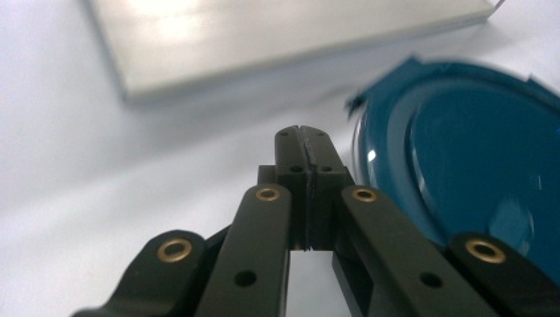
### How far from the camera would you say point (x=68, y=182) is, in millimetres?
147

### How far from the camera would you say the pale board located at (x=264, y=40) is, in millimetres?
216

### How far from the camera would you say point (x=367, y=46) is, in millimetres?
260

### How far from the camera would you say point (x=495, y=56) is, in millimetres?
299

